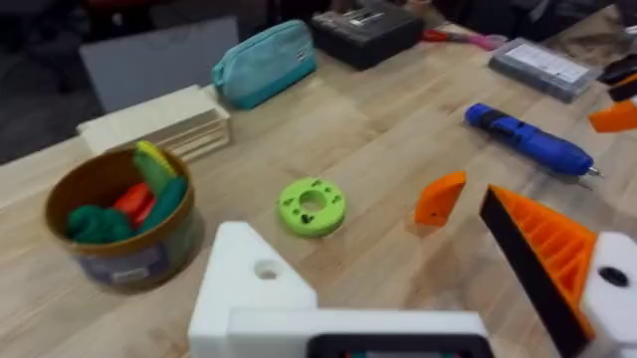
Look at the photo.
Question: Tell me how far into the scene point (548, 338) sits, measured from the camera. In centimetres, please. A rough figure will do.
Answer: About 39 centimetres.

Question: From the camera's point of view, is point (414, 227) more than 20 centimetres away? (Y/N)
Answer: Y.

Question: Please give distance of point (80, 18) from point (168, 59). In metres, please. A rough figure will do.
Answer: About 1.67 metres.

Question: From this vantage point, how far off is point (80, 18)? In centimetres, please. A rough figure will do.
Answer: About 257 centimetres.

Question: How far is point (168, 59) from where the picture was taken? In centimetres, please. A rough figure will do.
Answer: About 147 centimetres.

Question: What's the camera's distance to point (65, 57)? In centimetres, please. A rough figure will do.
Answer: About 232 centimetres.

